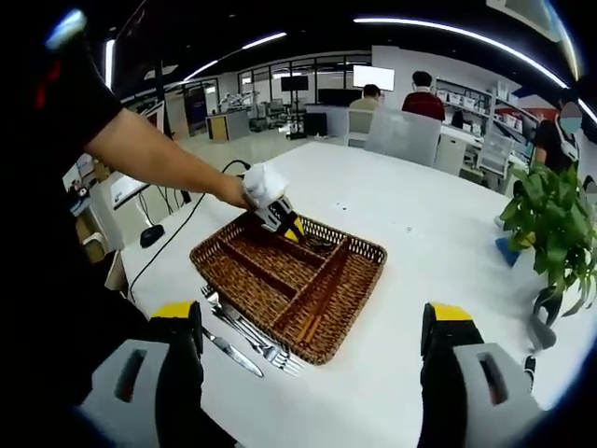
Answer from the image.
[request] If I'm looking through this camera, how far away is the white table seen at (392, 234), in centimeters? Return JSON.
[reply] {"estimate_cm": 49.8}
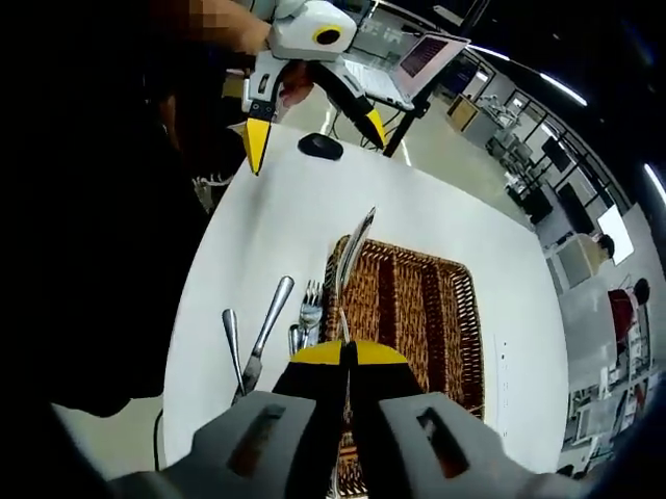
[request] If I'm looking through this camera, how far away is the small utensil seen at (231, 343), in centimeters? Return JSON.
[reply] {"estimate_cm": 22.0}
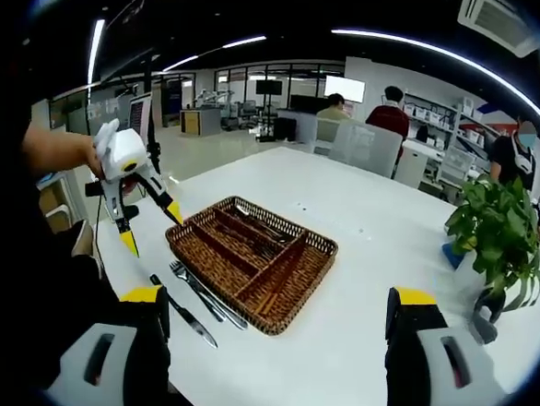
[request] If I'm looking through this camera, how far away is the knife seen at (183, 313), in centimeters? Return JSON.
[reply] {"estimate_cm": 31.3}
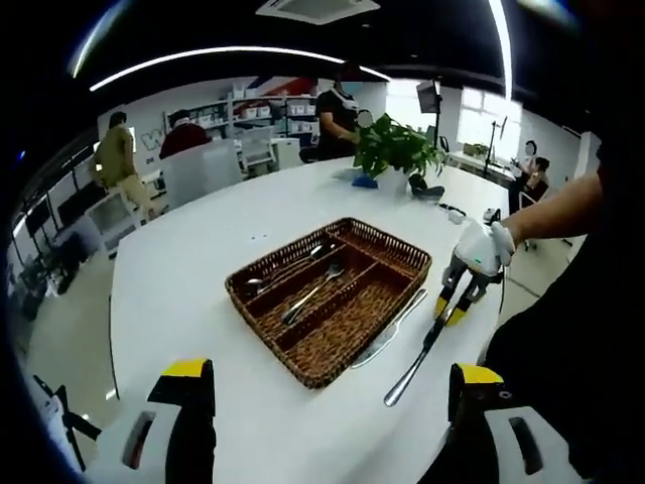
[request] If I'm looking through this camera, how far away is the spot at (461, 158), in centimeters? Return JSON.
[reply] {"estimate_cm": 257.4}
